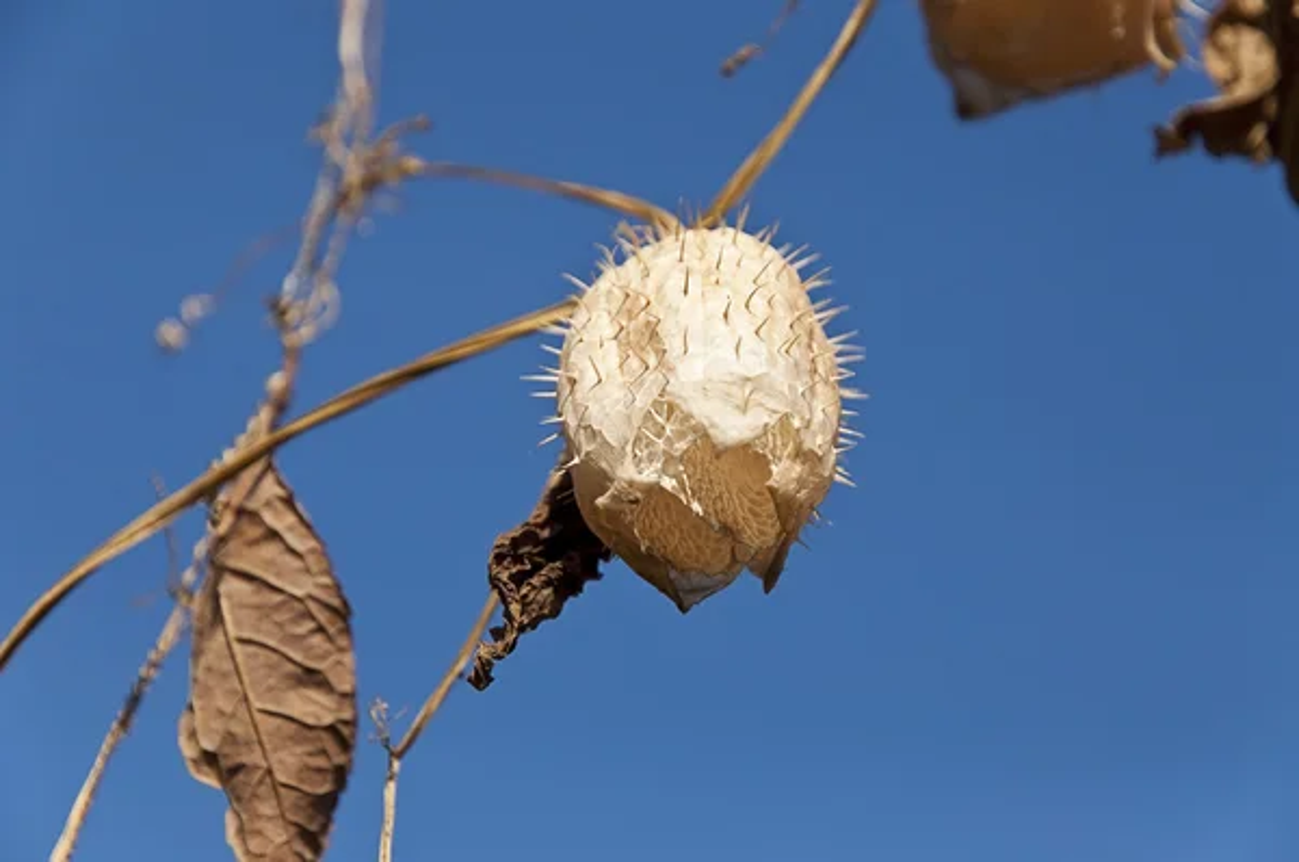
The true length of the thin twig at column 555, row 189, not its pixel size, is three centimetres.
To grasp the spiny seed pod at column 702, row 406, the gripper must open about three centimetres.
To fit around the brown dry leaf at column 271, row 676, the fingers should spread two centimetres.
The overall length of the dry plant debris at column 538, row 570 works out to three centimetres.
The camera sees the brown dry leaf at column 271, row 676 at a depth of thirty-three centimetres.
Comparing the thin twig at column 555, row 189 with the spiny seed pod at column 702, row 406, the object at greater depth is the thin twig.
